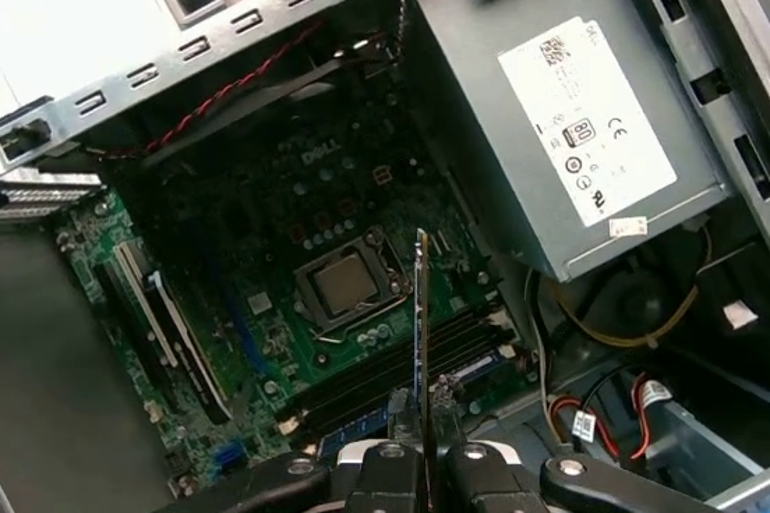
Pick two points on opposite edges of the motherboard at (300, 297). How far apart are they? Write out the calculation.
Real size ~ 24.4 cm
Edge pixels: (130, 375), (467, 221)
Apparent size = sqrt((467 - 130)**2 + (375 - 221)**2) = 371 px
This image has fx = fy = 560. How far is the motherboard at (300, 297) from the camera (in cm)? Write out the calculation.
Depth = focal length * real size / apparent size = 560 * 24.4 / 371 = 36.8 cm
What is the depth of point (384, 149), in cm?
36.4
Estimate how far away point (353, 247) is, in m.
0.358
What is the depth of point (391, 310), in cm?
36.3
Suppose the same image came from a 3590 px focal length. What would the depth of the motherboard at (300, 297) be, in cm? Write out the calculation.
Depth = focal length * real size / apparent size = 3590 * 24.4 / 371 = 236.1 cm
